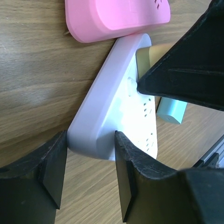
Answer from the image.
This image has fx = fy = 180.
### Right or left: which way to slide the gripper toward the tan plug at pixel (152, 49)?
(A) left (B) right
(B) right

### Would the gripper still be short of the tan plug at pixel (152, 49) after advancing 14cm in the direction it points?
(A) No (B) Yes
(A) No

